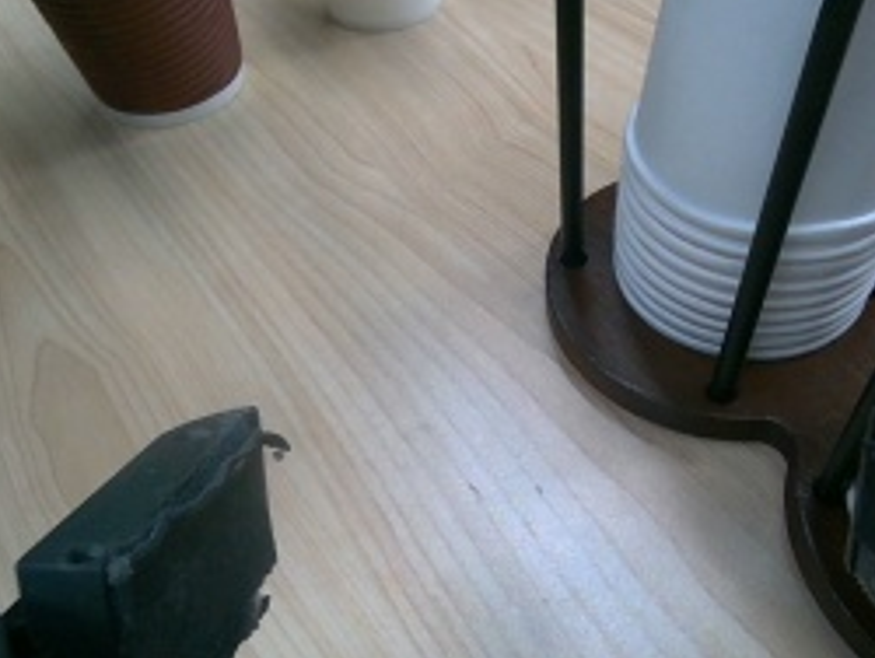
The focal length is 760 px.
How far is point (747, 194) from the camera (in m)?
0.17
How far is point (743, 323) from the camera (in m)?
0.18
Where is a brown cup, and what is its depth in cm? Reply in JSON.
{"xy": [152, 47], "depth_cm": 28.7}
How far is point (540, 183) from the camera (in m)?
0.28
